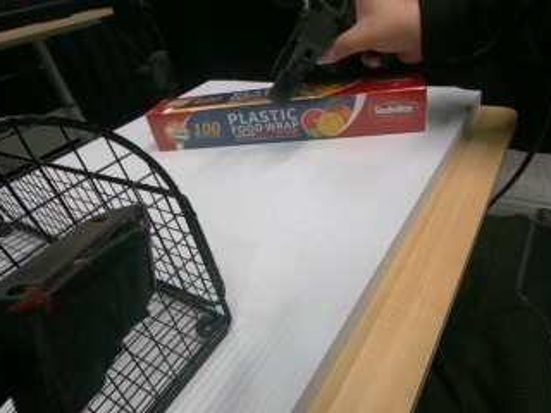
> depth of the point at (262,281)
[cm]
Depth: 27.3 centimetres.
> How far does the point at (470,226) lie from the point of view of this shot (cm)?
I'd estimate 30.3 centimetres.
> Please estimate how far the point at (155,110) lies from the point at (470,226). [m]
Looks like 0.391 metres.
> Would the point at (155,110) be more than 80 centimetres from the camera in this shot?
no
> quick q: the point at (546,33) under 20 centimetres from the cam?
no
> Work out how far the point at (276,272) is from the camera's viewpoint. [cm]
I'd estimate 27.7 centimetres.
